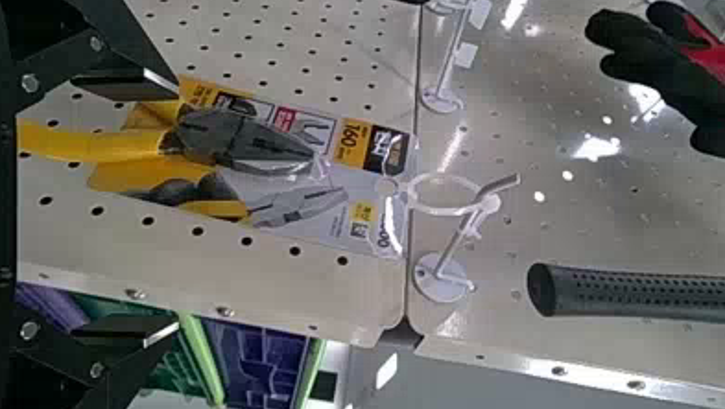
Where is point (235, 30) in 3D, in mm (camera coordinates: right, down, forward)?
(-114, -157, 356)

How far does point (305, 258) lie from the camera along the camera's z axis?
23.5cm

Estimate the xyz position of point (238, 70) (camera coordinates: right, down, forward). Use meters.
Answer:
(-0.100, -0.109, 0.323)

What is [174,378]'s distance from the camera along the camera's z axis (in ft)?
1.383

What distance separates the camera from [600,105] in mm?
391

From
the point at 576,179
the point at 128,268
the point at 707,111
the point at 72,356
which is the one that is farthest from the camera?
the point at 576,179

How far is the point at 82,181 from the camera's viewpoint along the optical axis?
23.6 centimetres

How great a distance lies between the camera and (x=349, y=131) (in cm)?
30.5

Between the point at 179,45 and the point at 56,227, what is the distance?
18.5 cm

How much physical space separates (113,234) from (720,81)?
1.269 feet

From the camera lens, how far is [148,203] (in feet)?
0.772

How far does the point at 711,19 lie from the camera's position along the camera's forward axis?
57.1 centimetres

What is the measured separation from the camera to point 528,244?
0.893 feet

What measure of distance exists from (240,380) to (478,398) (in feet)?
1.698

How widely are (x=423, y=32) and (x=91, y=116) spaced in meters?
0.312

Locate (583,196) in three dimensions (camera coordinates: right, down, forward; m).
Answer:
(0.172, -0.006, 0.311)

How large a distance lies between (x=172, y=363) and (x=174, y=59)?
0.278 m

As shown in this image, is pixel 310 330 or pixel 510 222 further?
pixel 510 222

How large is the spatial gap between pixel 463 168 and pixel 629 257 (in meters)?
0.132

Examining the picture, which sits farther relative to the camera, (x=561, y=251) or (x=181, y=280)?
(x=561, y=251)

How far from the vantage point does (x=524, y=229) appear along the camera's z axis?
0.918 feet

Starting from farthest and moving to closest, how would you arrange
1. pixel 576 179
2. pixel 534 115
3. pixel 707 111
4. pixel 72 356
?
1. pixel 534 115
2. pixel 576 179
3. pixel 707 111
4. pixel 72 356
